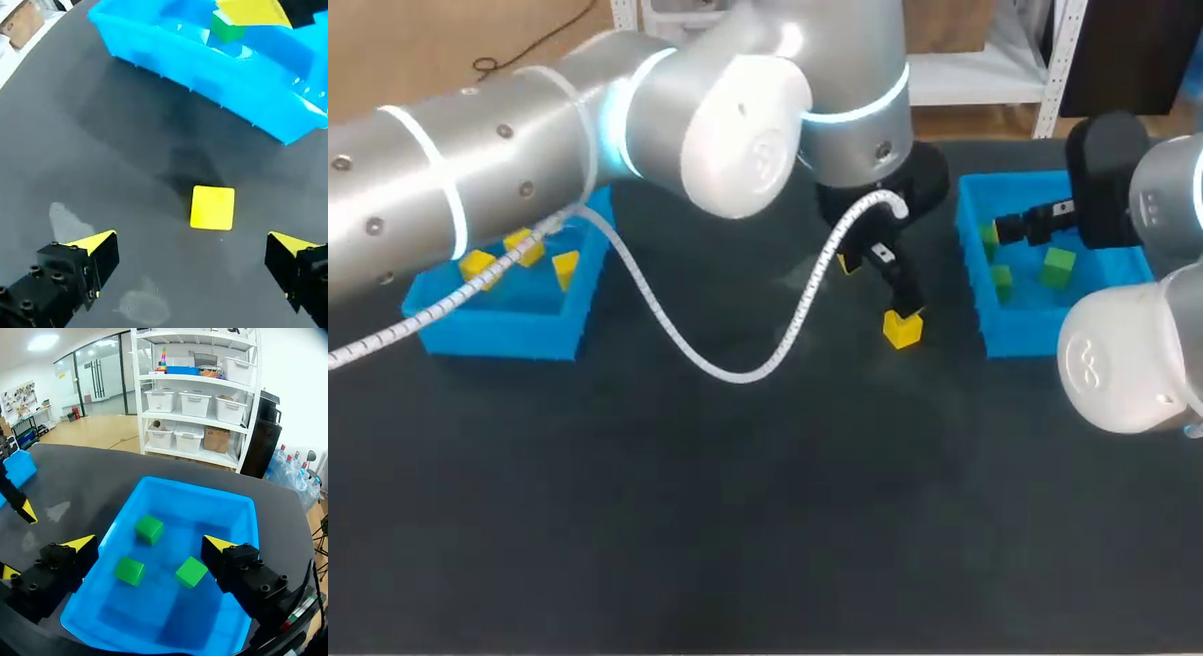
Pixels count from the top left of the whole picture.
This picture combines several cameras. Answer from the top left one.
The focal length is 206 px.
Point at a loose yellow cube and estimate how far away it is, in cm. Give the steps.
Position in the image: (213, 208)
Edges: (190, 206), (233, 209)
Apparent size = √((233 − 190)² + (209 − 206)²) = 43 px
Physical size ≈ 3.1 cm
Depth = focal length × physical size ÷ apparent size = 206 × 3.1 ÷ 43 = 14.9 cm
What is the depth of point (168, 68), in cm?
18.0
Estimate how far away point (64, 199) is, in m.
0.17
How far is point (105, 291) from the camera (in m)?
0.15
